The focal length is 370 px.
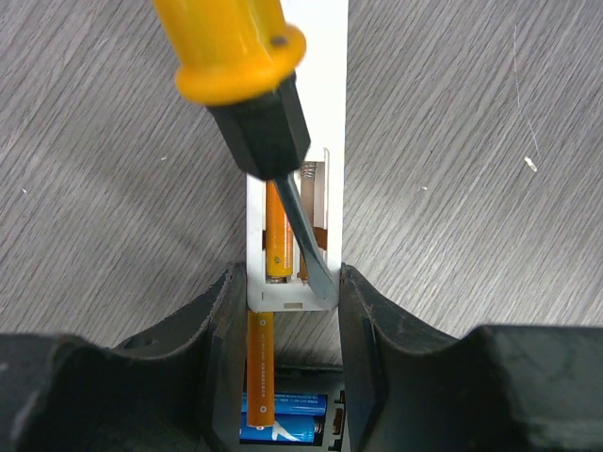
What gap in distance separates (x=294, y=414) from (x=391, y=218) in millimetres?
91

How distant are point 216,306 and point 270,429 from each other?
79 millimetres

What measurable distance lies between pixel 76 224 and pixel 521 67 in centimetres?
20.5

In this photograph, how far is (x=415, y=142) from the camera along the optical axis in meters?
0.163

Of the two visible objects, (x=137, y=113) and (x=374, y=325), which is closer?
(x=374, y=325)

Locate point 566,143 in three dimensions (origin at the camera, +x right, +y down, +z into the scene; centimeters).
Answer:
(12.6, -4.0, 17.5)

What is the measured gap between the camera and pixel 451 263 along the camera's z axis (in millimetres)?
168

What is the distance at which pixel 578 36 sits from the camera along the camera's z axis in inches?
6.85

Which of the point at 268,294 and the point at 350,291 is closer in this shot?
the point at 350,291

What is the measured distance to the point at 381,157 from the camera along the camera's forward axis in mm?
161

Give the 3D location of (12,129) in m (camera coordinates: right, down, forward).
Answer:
(-0.110, -0.037, 0.138)

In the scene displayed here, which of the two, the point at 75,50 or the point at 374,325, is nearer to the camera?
the point at 374,325

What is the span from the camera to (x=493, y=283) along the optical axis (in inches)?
6.75

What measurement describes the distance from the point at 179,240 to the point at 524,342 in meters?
0.135

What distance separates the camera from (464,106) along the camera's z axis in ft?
0.546

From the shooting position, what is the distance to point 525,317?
0.573ft

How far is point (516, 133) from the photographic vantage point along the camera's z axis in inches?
6.73

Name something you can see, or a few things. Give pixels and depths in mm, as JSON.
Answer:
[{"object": "loose orange battery", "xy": [260, 363], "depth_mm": 139}, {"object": "white remote", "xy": [319, 94], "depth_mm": 134}]
